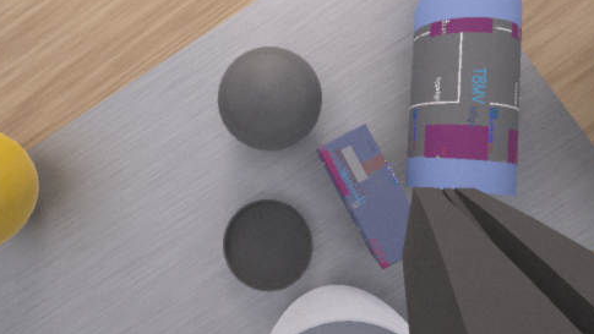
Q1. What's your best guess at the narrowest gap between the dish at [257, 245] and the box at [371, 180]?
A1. 2.4 cm

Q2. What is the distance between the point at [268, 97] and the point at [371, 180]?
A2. 6.4 cm

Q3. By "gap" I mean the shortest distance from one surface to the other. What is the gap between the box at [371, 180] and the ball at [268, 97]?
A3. 0.9 cm

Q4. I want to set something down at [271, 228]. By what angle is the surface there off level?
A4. 0 degrees

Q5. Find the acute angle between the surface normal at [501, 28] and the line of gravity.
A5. 20 degrees

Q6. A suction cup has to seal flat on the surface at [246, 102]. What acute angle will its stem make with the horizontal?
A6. 68 degrees

